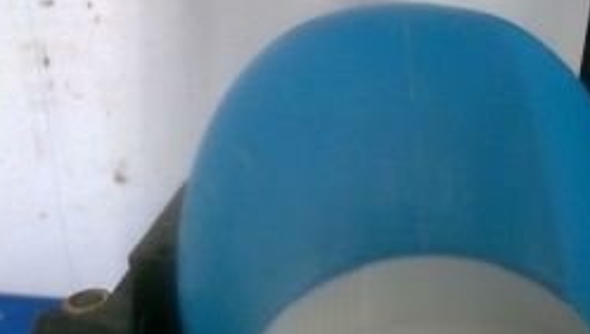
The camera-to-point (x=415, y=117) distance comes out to eighty-one millimetres.
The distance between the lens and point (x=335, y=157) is eighty millimetres.
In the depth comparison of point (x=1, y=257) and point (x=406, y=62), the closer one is point (x=406, y=62).
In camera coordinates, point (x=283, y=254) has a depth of seventy-nine millimetres.
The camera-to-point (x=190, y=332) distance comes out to eighty-eight millimetres.
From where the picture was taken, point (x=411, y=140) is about seventy-nine millimetres away.
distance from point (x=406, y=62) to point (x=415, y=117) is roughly ten millimetres
